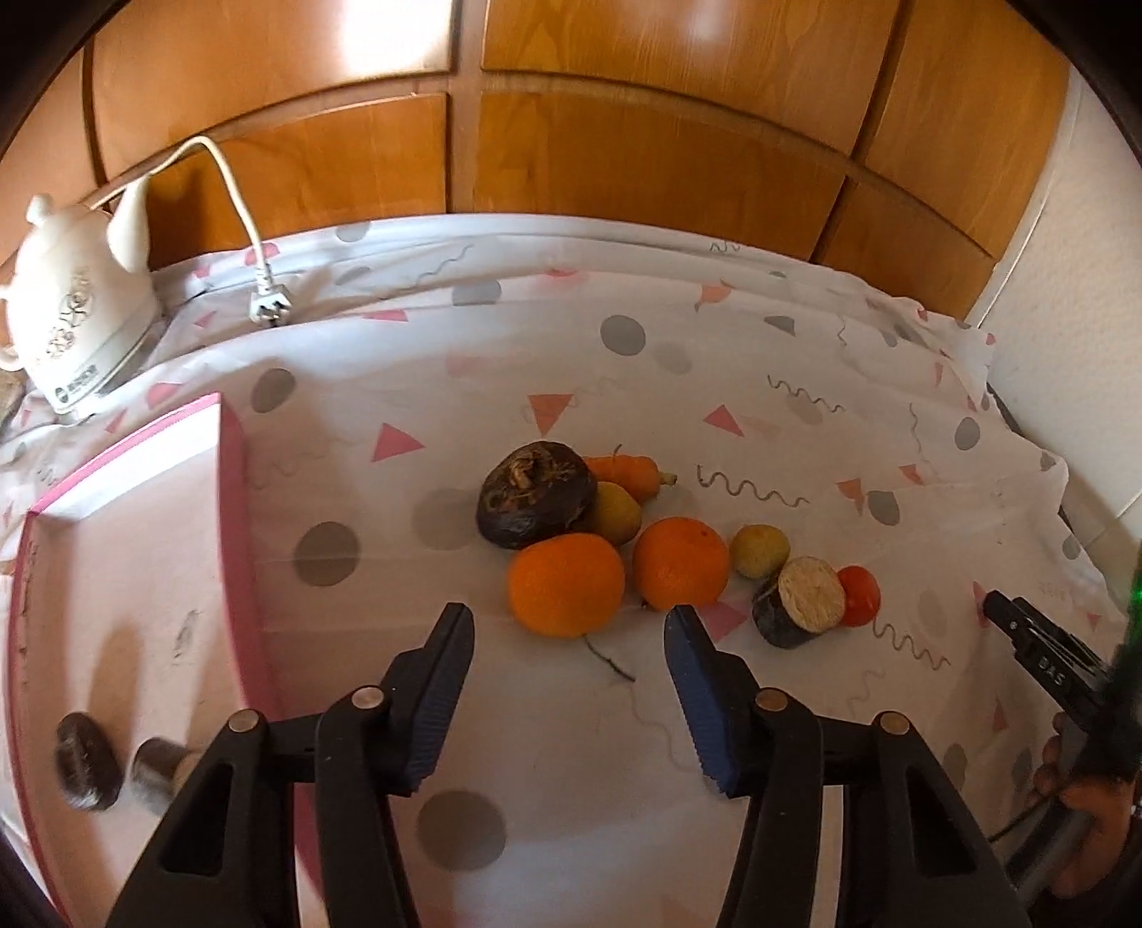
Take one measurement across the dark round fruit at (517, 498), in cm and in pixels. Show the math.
Real size ≈ 4.8 cm
Endpoints: (475, 514), (591, 472)
Size in pixels = √((591 − 475)² + (514 − 472)²) = 123 px
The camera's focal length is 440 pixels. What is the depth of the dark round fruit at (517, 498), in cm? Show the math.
Distance = focal length × real size ÷ size in pixels = 440 × 4.8 ÷ 123 = 17.2 cm
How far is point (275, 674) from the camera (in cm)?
12.9
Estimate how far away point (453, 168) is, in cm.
28.1
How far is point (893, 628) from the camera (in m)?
0.18
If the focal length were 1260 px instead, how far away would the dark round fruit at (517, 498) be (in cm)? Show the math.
Distance = focal length × real size ÷ size in pixels = 1260 × 4.8 ÷ 123 = 49.2 cm
